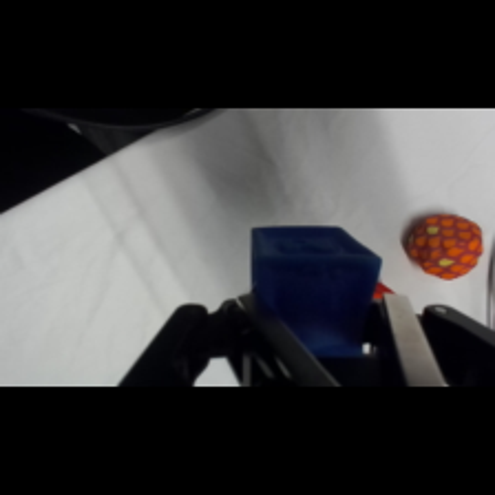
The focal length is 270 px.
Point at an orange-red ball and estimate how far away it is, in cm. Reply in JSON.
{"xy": [443, 244], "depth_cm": 28.1}
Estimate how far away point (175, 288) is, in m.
0.34
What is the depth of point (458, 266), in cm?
28.4
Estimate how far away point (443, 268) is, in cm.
29.1
